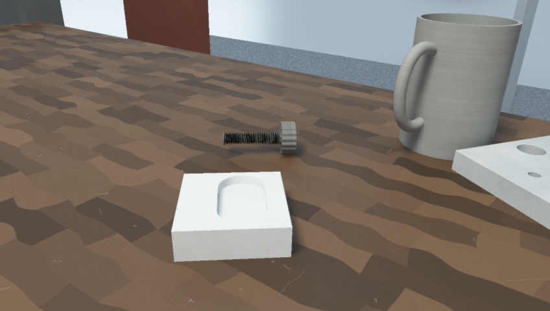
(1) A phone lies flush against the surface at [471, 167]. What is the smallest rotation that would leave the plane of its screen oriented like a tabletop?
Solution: 90 deg
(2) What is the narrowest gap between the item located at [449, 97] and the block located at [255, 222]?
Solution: 11.8 centimeters
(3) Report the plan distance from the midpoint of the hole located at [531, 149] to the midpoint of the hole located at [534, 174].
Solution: 5.1 centimeters
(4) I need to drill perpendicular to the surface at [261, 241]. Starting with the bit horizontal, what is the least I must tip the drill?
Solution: 0 deg
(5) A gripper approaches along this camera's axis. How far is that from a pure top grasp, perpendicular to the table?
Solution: 65 deg
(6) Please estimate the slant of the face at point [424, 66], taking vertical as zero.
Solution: 0 deg
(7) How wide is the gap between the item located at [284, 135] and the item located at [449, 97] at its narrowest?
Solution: 8.2 centimeters
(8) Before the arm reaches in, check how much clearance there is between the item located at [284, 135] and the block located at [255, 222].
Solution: 6.3 centimeters
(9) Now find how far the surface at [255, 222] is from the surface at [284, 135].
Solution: 13.2 centimeters
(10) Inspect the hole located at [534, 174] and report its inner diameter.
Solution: 0.9 centimeters
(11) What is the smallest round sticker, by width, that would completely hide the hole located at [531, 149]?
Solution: 2.2 centimeters
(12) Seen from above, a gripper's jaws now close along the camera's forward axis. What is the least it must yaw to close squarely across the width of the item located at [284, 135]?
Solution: 4 deg
